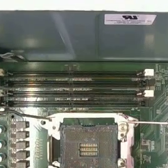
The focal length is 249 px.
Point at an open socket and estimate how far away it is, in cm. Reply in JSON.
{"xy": [88, 149], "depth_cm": 25.8}
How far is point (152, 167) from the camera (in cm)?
26.3
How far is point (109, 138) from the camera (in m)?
0.258
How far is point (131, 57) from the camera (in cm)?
25.2
